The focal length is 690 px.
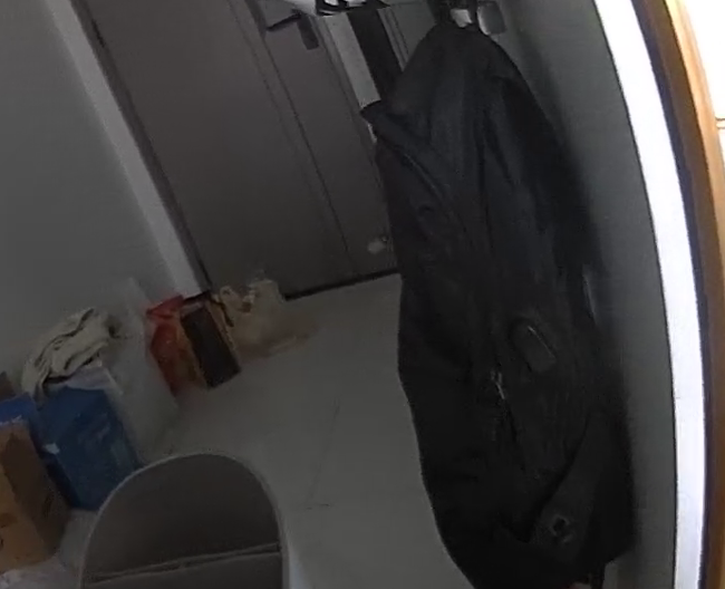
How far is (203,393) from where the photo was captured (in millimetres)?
2000

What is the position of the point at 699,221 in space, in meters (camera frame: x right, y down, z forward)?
(0.145, -0.038, 0.269)

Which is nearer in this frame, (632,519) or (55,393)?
(632,519)

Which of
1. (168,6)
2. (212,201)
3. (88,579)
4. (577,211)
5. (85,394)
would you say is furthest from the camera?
(212,201)

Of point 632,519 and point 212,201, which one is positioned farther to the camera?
point 212,201

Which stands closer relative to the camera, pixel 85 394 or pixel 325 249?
pixel 85 394

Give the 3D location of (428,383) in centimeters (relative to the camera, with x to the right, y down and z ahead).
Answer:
(4.7, 6.1, 48.1)

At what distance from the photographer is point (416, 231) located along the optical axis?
1.428ft

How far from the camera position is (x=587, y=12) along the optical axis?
0.863ft

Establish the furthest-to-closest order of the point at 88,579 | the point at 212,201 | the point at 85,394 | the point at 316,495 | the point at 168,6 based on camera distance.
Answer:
the point at 212,201
the point at 168,6
the point at 85,394
the point at 316,495
the point at 88,579

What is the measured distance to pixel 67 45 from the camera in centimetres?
236.8

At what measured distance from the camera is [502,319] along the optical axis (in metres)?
0.445

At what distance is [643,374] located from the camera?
1.231 feet

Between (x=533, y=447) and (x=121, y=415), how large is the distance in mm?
1303

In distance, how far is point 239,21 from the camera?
236.6 centimetres

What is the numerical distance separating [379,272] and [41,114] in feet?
4.420

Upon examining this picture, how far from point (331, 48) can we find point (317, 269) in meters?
0.854

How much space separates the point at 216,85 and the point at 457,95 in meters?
2.195

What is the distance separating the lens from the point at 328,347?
2068 millimetres

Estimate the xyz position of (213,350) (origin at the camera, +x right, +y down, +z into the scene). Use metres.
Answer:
(-0.450, 0.169, 2.046)

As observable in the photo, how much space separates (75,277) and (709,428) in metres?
2.023

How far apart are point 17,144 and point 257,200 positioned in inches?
37.53

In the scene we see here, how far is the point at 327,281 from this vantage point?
2.684 meters
